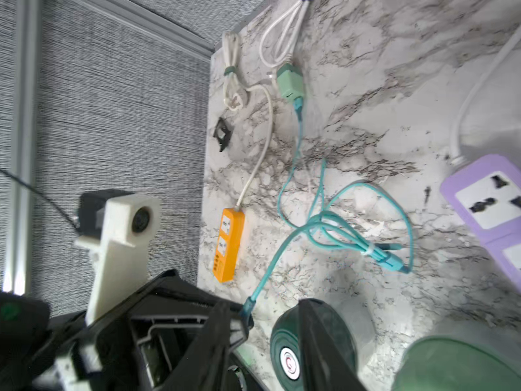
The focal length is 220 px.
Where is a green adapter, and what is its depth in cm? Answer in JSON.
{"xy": [287, 75], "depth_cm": 35.1}
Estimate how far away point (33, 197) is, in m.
0.480
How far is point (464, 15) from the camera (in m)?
0.217
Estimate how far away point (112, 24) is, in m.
0.555
